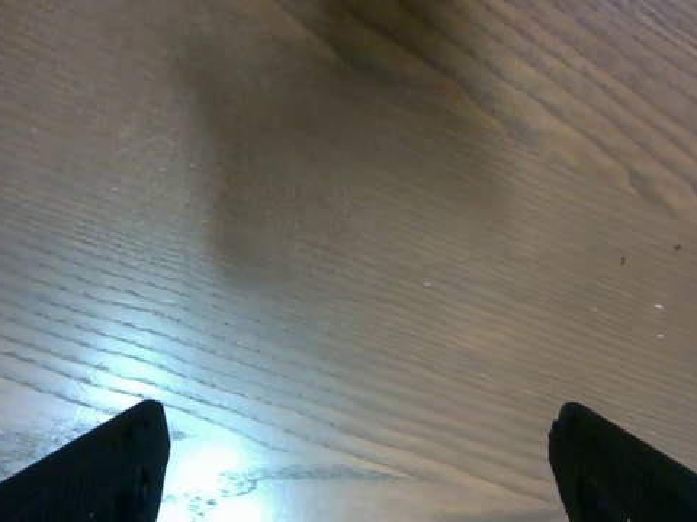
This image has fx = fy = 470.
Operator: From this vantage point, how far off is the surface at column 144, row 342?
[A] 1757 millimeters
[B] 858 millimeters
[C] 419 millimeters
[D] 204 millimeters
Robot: D
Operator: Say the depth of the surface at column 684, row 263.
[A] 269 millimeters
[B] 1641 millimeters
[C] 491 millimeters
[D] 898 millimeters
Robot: A
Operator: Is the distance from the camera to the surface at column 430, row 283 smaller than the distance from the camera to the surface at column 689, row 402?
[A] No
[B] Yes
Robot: B
